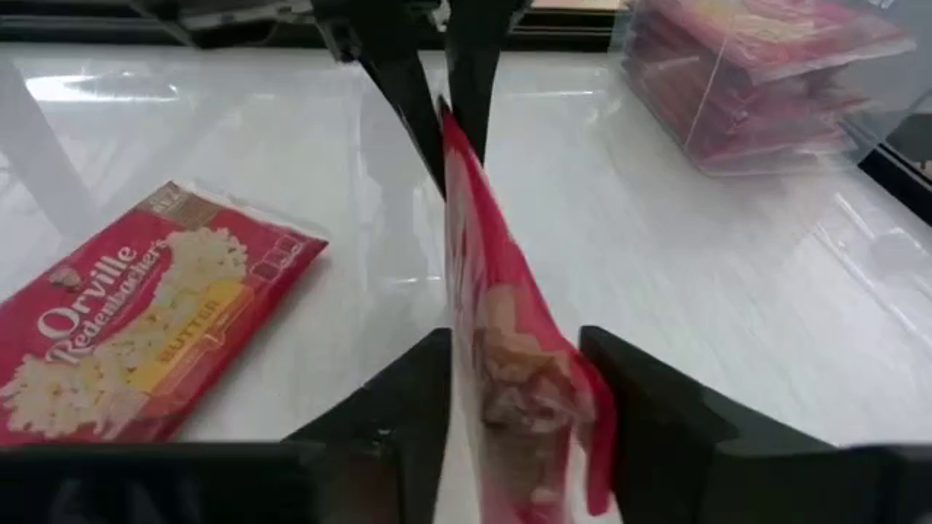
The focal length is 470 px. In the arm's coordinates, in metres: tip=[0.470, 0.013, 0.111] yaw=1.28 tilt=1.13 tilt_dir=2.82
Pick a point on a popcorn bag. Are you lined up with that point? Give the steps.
Popcorn bag: pixel (131, 322)
Going straight down, the gripper lands at: (481, 498)
Offset right in the image ≈ -0.157 m
Offset up in the image ≈ 0.063 m
Image right, in the arm's axes = (cos(yaw), sin(yaw)) = (cos(1.28), sin(1.28)) = (0.287, 0.958)
Image up, in the arm's axes = (-sin(yaw), cos(yaw)) = (-0.958, 0.287)
Move = offset right · image right + offset up · image up = -0.157 · (0.287, 0.958) + 0.063 · (-0.958, 0.287) = (-0.105, -0.132) m
New position = tip + move = (0.470, 0.013) + (-0.105, -0.132) = (0.365, -0.119) m
Distance to move = √((-0.105)² + (-0.132)²) = 0.169 m
Lined up (within 0.02 m)? 0.169 ≥ 0.02, so no
